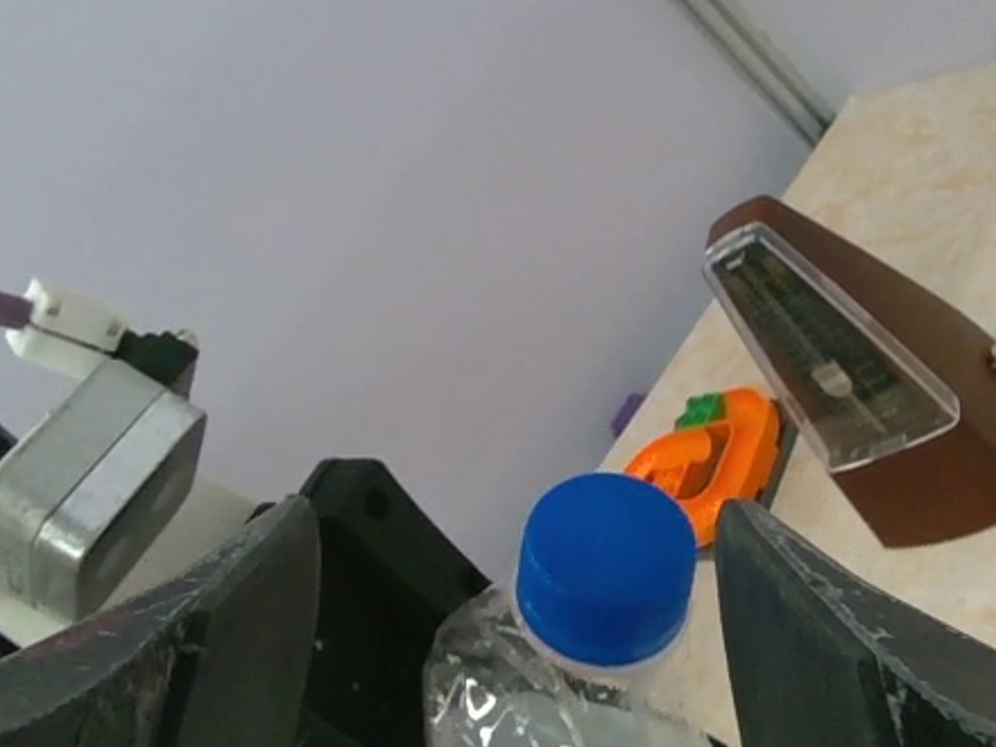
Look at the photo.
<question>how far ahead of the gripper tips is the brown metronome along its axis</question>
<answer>Roughly 8.9 in ahead of the tips.</answer>
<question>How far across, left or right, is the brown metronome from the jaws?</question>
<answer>7.0 in to the right or so.</answer>
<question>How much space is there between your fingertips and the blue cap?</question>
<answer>It's 0.8 in.</answer>
